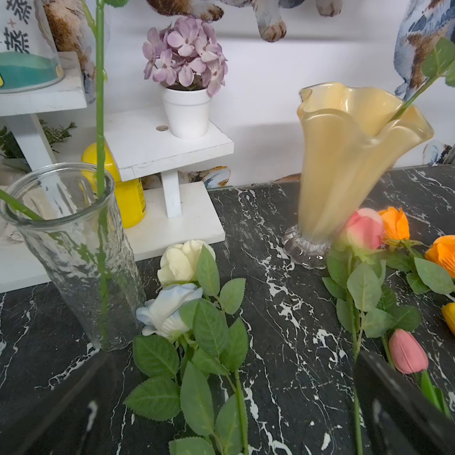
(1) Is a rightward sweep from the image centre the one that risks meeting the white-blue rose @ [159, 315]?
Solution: no
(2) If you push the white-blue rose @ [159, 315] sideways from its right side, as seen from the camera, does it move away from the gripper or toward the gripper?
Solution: away from the gripper
